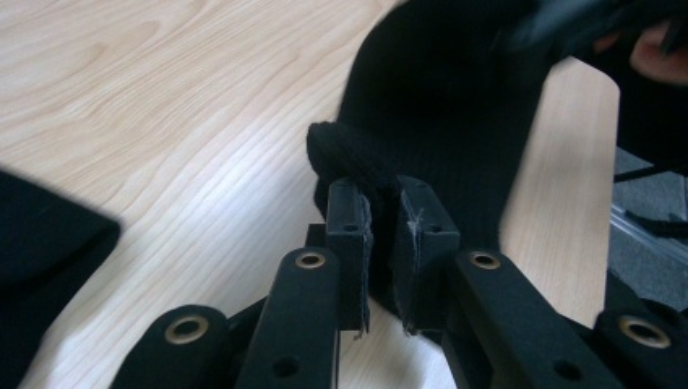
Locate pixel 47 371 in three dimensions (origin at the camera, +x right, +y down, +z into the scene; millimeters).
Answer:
(-111, 66, 131)

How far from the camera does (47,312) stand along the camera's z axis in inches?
5.37

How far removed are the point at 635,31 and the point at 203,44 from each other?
9.78 inches

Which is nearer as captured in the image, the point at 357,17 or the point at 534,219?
the point at 534,219

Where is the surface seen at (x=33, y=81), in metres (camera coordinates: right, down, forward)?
(-0.181, -0.066, 0.203)

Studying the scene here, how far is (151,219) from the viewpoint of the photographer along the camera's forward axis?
0.567 feet

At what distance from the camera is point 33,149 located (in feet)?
0.588

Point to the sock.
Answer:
(453, 104)

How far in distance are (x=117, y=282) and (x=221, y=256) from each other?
4.4 centimetres

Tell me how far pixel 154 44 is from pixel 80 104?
0.230 feet

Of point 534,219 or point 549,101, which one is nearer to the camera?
point 534,219

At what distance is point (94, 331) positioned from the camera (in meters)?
0.142

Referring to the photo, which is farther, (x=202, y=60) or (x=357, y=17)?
(x=357, y=17)

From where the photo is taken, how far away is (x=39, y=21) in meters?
0.232

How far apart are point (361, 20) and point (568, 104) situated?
20.6 centimetres

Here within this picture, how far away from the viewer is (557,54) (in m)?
0.121

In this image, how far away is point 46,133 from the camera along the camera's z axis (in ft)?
0.612

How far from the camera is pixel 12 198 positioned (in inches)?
5.58
